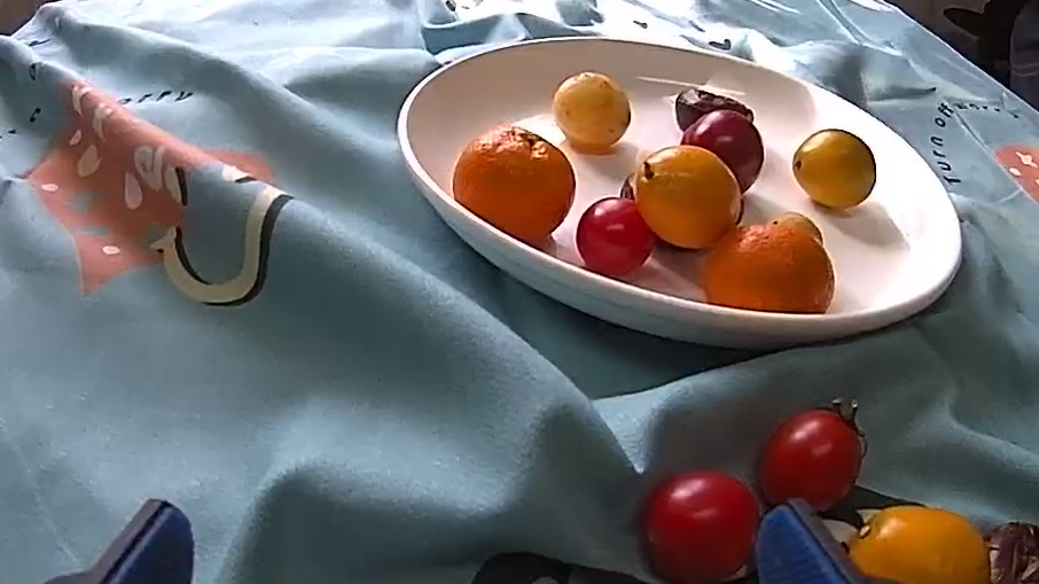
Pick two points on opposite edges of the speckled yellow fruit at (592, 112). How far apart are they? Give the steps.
Physical span ≈ 3.8 cm
Opposite edges: (570, 78), (615, 145)
Span in the image = √((615 − 570)² + (145 − 78)²) = 81 px
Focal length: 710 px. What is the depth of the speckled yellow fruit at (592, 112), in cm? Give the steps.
Distance from the camera = focal length × physical span / span in the image = 710 × 3.8 / 81 = 33.3 cm
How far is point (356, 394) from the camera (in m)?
0.199
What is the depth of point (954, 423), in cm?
19.3
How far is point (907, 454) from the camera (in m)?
0.194
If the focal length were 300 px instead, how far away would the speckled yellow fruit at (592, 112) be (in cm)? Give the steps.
Distance from the camera = focal length × physical span / span in the image = 300 × 3.8 / 81 = 14.1 cm
